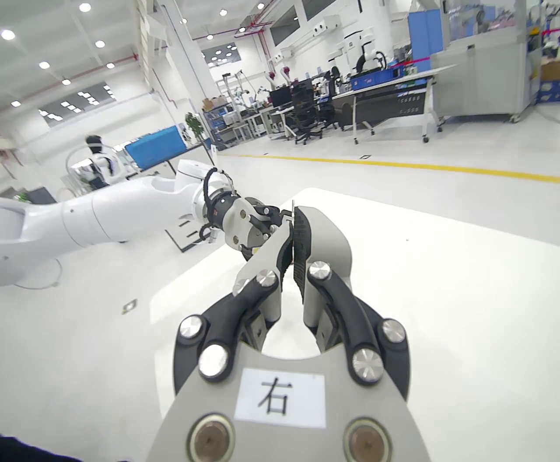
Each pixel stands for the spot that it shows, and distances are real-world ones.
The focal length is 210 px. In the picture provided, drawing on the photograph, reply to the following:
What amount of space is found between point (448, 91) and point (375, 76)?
3.237 ft

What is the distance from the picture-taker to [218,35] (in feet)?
18.384

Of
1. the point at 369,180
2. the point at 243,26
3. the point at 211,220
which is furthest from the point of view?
the point at 243,26

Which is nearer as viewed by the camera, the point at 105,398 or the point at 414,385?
the point at 414,385

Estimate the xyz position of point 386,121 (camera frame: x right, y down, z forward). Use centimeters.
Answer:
(184.1, -178.1, 368.9)

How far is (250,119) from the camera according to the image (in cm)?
595.8

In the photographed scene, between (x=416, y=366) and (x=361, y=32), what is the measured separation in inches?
192.41

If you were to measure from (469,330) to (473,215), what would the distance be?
149.6cm

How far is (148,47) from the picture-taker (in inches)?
167.52

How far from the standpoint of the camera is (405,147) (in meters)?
2.511

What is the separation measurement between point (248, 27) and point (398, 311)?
26.305 feet

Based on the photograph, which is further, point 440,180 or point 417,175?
point 417,175

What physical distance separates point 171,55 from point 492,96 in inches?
222.75

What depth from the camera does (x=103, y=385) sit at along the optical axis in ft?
4.038

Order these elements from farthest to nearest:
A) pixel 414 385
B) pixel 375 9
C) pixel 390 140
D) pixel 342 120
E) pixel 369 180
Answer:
pixel 375 9 > pixel 342 120 > pixel 390 140 > pixel 369 180 > pixel 414 385

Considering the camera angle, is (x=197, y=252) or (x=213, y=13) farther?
(x=213, y=13)

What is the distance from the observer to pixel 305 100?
13.893 ft

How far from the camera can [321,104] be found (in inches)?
176.00

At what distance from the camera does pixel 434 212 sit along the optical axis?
1479 mm

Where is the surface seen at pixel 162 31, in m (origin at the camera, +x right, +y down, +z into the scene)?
(-2.377, -3.689, 3.729)

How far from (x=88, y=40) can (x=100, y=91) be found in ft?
5.138

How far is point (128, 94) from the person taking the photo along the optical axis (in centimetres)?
535.9

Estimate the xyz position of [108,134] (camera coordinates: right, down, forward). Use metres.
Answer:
(-4.726, -2.297, 5.233)
